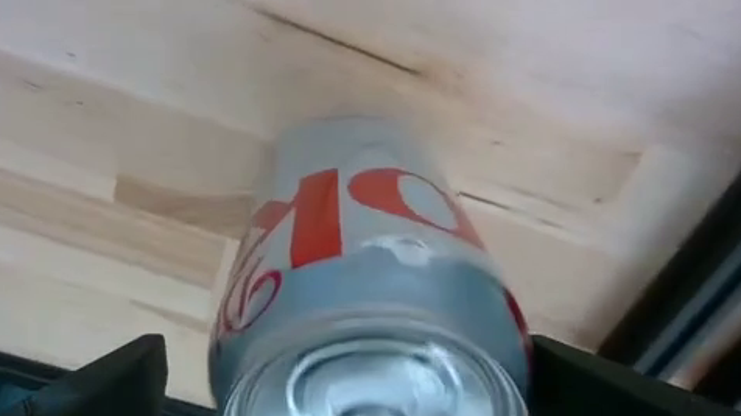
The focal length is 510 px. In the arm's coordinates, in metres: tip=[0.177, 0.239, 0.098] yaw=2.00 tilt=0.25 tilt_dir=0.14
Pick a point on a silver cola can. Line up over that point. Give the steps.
Silver cola can: at (374, 365)
Going straight down, the gripper lands at: (355, 360)
Gap right in the image: about 0.003 m
Gap up in the image: about 0.013 m
Image right, in the arm's axes = (cos(yaw), sin(yaw)) = (cos(2.00), sin(2.00)) = (-0.416, 0.909)
Image up, in the arm's axes = (-sin(yaw), cos(yaw)) = (-0.909, -0.416)
Move = gap right * image right + gap up * image up = 0.003 * (-0.416, 0.909) + 0.013 * (-0.909, -0.416) = (-0.013, -0.003) m
New position = tip + move = (0.177, 0.239) + (-0.013, -0.003) = (0.164, 0.236) m
Distance to move = sqrt((-0.013)^2 + (-0.003)^2) = 0.013 m
Lined up before moving (within 0.02 m)? 0.013 < 0.02, so yes
